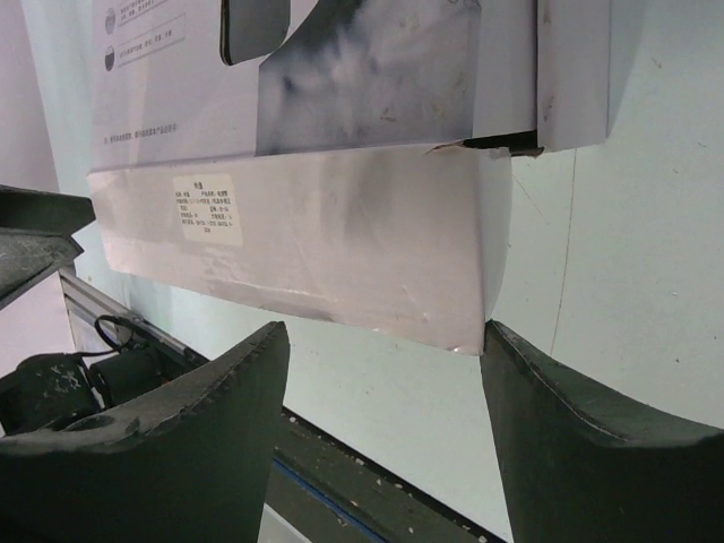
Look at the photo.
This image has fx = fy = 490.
Prompt: Distance of the spot at pixel (542, 490) from the lens?
Response: 8.7 cm

Prompt: Could you work out the distance between the spot at pixel (429, 49) and the spot at pixel (542, 490)?
Response: 11.0 cm

Prompt: Less than 20 cm between the lens and the spot at pixel (209, 391)? (yes/no)
Response: Yes

Prompt: Please compute the straight-line distance between the spot at pixel (164, 242) and the spot at pixel (593, 267).
Response: 20.2 cm

Prompt: Farther one, the spot at pixel (72, 356) or the spot at pixel (593, 267)?
Response: The spot at pixel (72, 356)

